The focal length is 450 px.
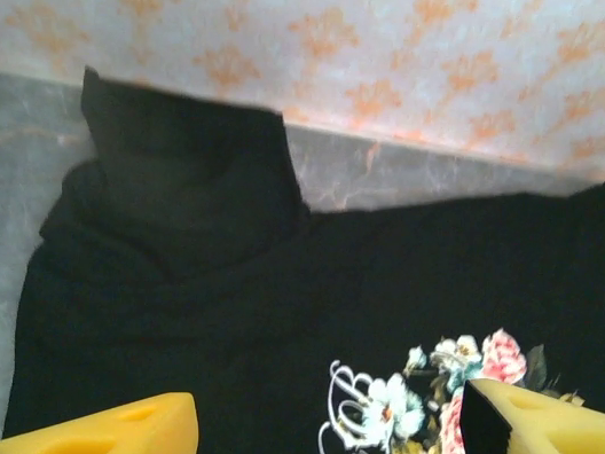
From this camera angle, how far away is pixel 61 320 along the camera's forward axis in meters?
0.327

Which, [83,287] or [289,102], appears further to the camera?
[289,102]

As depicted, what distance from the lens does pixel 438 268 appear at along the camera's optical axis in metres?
0.436

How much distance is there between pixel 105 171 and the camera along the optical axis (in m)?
0.351

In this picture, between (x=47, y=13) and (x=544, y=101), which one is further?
(x=544, y=101)

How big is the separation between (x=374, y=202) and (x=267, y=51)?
17.1 cm

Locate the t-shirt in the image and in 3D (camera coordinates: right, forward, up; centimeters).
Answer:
(190, 294), at (-8.8, 36.1, -5.3)

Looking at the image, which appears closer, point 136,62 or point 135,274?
point 135,274

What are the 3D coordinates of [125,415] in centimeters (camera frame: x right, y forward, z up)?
(-3.1, 8.0, -3.3)

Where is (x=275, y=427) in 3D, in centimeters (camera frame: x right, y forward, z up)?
(-2.0, 33.8, -15.2)

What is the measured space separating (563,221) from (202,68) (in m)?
0.424

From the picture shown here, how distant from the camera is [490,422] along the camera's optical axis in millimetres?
76

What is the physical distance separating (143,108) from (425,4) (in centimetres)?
24.6

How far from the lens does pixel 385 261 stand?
16.64 inches

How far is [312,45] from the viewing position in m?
0.382

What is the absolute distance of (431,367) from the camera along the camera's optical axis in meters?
0.396

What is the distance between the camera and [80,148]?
380mm

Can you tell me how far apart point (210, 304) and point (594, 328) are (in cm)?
40.4
